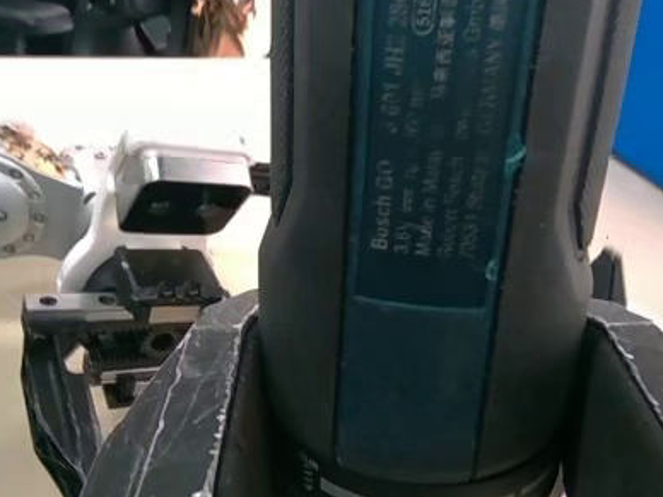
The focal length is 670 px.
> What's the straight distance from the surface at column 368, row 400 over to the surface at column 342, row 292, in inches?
0.5
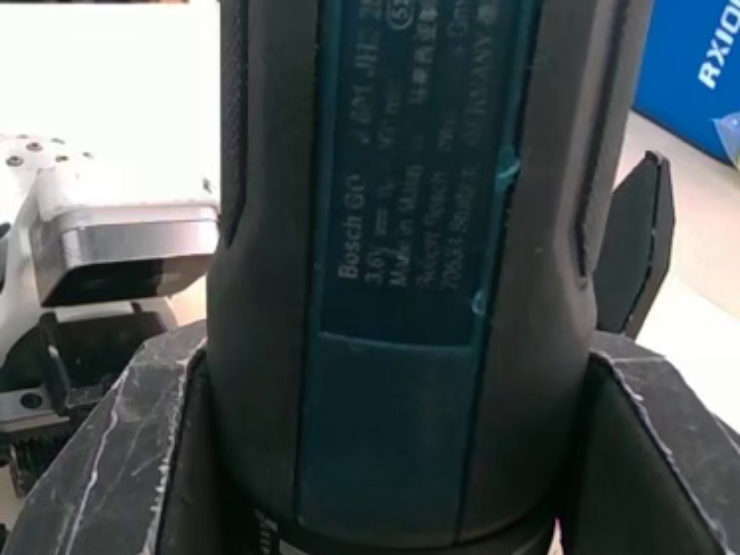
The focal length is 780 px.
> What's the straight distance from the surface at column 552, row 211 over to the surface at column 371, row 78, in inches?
0.7
